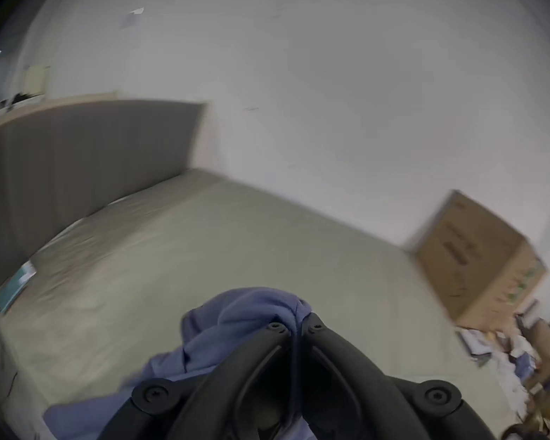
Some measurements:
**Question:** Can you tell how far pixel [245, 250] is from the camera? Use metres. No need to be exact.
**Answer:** Approx. 0.62 metres.

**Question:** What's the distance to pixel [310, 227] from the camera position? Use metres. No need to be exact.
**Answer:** Approx. 0.90 metres.

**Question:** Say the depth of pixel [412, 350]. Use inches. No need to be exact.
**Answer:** Approx. 16 inches.

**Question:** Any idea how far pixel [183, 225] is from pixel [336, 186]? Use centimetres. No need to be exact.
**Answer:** Approx. 76 centimetres.

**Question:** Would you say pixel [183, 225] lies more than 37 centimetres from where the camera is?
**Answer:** Yes.

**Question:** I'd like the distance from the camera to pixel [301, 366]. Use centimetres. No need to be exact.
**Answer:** Approx. 8 centimetres.

